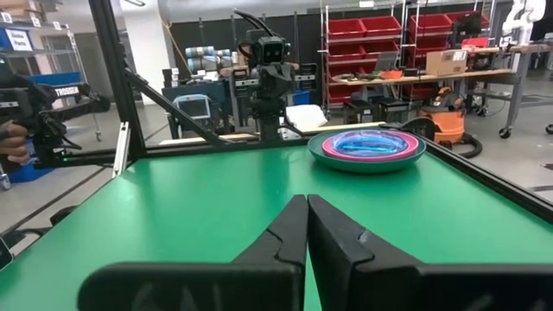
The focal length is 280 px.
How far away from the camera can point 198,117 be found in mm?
2698

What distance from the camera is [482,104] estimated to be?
3.551 metres

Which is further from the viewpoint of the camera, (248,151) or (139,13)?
(139,13)

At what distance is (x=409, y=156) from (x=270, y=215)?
11.51 inches

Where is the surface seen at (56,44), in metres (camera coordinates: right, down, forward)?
(-3.005, -1.535, 3.751)

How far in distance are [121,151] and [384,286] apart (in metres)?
0.750

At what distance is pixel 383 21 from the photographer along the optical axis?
3968 millimetres

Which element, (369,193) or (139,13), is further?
(139,13)

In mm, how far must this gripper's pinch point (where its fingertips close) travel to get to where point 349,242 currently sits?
43

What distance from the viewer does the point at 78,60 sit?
383.0 cm

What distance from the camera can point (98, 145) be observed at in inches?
145.84

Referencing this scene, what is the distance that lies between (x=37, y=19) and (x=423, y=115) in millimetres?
4834

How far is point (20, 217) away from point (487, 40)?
17.101 ft

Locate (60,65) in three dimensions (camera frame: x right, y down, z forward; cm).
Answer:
(-298.4, -126.9, 379.8)

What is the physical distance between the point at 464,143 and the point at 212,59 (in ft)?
8.703

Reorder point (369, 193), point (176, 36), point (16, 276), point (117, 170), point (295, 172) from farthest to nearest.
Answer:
point (176, 36), point (117, 170), point (295, 172), point (369, 193), point (16, 276)

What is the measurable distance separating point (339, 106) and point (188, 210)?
141.43 inches

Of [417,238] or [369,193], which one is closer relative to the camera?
[417,238]

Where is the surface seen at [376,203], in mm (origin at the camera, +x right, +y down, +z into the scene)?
(158, 74, 449)

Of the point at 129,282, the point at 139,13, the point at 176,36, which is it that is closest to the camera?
the point at 129,282

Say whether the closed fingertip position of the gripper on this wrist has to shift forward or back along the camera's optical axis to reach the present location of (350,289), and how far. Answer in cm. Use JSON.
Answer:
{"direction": "back", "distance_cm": 4.9}

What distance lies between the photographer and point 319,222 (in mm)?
84

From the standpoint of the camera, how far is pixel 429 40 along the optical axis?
404.9 cm

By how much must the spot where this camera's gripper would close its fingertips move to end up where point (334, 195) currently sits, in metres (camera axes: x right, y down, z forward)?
(0.088, 0.048, 0.374)

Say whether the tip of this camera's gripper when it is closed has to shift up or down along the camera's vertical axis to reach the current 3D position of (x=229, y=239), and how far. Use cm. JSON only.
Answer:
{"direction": "down", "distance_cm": 9.6}

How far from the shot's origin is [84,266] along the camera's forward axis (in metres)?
0.353

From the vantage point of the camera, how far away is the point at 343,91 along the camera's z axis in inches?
148.81
